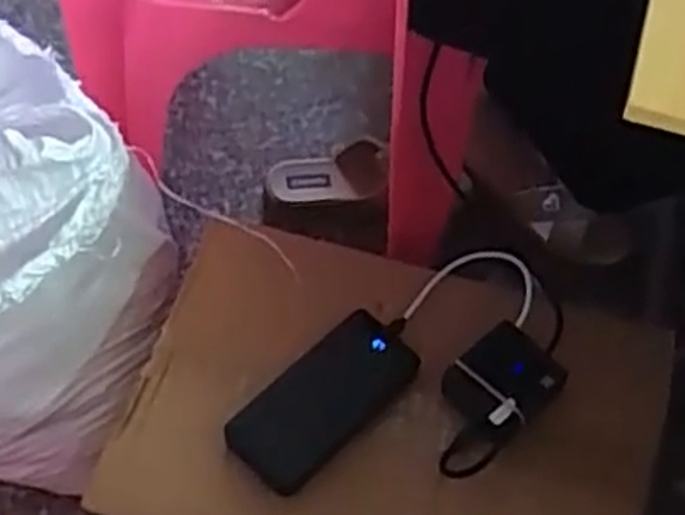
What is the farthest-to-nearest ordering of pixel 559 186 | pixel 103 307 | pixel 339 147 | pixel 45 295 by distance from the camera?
pixel 339 147 > pixel 559 186 > pixel 103 307 > pixel 45 295

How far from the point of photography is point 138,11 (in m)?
0.882

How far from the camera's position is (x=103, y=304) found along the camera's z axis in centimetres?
88.3

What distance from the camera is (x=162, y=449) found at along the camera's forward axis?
29.99 inches

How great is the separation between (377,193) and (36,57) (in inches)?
16.24

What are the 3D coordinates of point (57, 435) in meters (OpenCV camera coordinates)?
(-0.248, 0.156, 0.875)

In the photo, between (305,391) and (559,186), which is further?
(559,186)

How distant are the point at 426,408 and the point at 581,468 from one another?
0.132m

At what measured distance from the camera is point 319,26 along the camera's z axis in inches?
32.21

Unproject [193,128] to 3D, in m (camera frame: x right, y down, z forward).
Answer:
(-0.177, -0.153, 1.205)

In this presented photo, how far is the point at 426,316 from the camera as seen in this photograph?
32.61 inches

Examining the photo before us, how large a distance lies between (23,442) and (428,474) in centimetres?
36.4

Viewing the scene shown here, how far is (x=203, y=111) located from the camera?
4.007 feet

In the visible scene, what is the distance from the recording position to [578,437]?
0.749 m

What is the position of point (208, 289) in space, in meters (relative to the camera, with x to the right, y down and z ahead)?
(-0.111, 0.027, 0.837)

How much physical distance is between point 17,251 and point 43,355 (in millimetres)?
120

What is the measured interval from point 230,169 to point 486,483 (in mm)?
556

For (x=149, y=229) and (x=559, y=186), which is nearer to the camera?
(x=149, y=229)

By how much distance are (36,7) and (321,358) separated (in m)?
0.745

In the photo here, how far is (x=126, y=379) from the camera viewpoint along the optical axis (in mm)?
885

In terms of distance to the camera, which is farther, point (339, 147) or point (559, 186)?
point (339, 147)

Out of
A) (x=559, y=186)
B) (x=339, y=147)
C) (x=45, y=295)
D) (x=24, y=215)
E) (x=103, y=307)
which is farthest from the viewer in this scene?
(x=339, y=147)

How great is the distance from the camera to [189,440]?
764 mm
